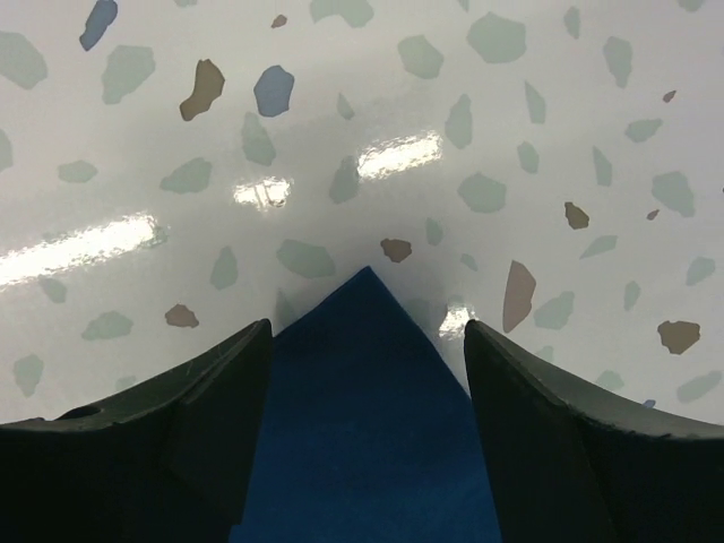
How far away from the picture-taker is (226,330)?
6.18 inches

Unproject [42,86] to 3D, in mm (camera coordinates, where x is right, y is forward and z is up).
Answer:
(-99, 132, 58)

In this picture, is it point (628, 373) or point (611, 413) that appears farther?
point (628, 373)

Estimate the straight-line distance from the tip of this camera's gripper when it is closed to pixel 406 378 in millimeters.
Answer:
31

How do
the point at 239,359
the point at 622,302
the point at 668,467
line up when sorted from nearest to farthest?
1. the point at 668,467
2. the point at 239,359
3. the point at 622,302

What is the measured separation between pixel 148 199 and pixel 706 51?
198 millimetres

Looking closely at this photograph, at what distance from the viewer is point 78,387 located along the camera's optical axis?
155mm

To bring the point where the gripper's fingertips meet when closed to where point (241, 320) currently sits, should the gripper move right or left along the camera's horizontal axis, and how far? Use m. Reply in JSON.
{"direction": "left", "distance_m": 0.044}

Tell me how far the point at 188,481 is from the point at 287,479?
0.099m

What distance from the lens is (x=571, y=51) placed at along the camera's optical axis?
0.149 m

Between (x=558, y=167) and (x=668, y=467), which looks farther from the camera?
(x=558, y=167)

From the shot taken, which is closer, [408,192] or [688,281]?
[408,192]

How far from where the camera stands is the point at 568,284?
16.9 cm

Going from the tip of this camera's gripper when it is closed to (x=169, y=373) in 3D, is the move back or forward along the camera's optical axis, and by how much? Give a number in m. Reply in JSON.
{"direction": "back", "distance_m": 0.052}

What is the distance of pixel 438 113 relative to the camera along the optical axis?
5.85 inches

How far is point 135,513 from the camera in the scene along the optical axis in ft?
0.214

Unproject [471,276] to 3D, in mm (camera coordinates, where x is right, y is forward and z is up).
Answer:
(37, 164, 1)

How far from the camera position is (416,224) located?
156 mm

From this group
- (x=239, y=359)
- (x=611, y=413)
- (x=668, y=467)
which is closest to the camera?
(x=668, y=467)

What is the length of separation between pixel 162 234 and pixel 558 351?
152 mm

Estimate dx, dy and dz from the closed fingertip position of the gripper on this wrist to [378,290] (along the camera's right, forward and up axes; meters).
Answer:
(0.004, 0.010, 0.014)

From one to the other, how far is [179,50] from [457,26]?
0.288 ft

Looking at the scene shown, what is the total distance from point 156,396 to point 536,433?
7.2 cm

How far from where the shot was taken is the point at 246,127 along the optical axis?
14.2cm

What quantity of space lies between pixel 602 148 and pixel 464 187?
53mm

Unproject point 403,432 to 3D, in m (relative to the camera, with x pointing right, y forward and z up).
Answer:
(0.013, 0.173, -0.060)

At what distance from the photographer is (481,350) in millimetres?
126
